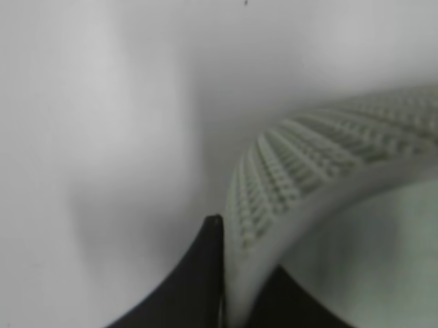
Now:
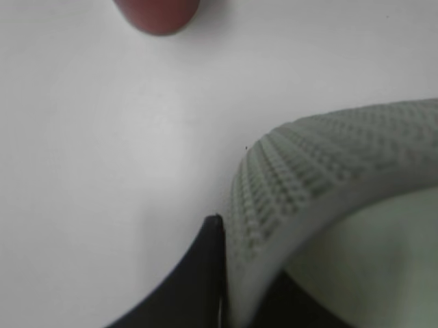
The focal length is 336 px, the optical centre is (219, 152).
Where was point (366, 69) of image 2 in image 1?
out of view
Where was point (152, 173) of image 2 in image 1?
[85, 85]
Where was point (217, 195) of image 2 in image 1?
[191, 114]
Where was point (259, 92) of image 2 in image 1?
out of view
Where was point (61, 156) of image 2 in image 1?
out of view
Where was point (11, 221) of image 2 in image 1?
out of view
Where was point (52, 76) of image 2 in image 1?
out of view
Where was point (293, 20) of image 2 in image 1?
out of view
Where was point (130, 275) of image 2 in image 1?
[75, 233]
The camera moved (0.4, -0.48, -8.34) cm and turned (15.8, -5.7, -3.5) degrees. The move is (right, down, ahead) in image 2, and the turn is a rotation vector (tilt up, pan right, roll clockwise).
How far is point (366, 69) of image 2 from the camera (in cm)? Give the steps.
Same point in image 1: out of view, so can't triangulate
Estimated depth ≈ 25.1 cm
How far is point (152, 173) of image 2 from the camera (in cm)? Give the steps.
Same point in image 1: (85, 85)
Lens distortion: small
With the camera's turn undone = (85, 85) rotated by (-15.8, 5.7, 3.5) degrees = (126, 173)
Shift in x = 126 - 152 = -26 px
Pixels from centre = 126 - 219 = -93 px
Depth = (focal length × move right - pixels from centre × move ahead) / shift = (336 × 0.4 - (-93) × (-8.34)) / (-26) = (134.4 - 775.62) / (-26) = -641.22 / (-26) = 24.7 cm
